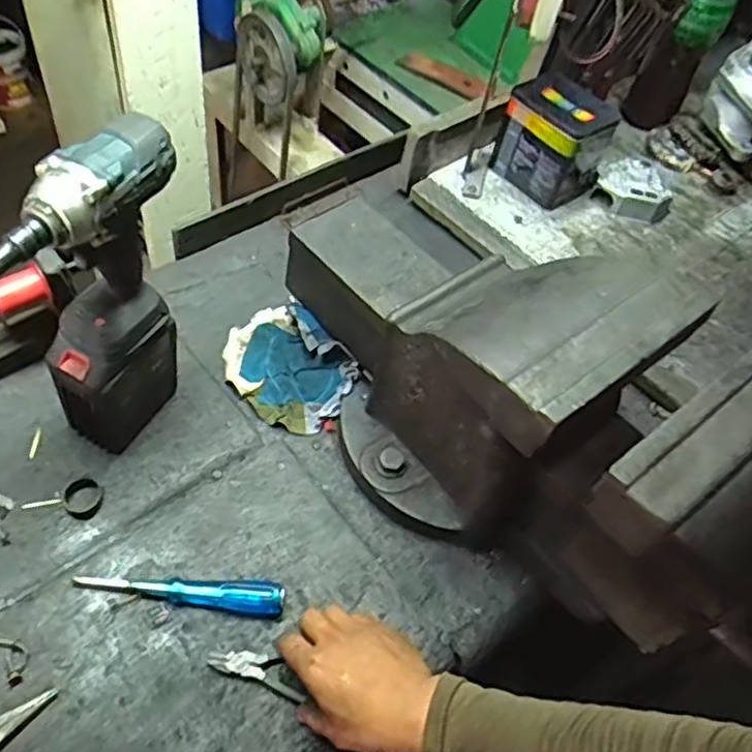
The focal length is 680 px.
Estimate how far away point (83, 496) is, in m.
0.676
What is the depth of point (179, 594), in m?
0.621
